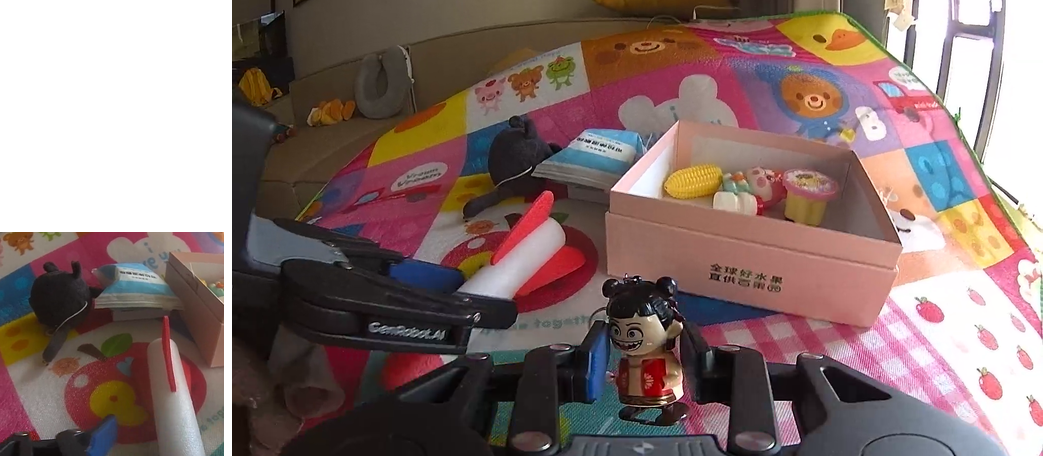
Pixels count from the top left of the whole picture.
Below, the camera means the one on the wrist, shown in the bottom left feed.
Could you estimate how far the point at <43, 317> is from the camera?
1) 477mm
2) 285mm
2) 285mm

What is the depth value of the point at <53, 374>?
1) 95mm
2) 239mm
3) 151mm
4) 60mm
2) 239mm

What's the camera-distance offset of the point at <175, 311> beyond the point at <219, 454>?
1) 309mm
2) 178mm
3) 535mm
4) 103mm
2) 178mm

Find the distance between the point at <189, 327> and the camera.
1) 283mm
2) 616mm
1) 283mm

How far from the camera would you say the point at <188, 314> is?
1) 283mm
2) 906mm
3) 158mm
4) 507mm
1) 283mm

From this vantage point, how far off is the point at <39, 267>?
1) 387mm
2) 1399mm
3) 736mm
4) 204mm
1) 387mm

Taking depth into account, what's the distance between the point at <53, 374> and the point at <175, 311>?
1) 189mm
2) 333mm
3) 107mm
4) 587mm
1) 189mm

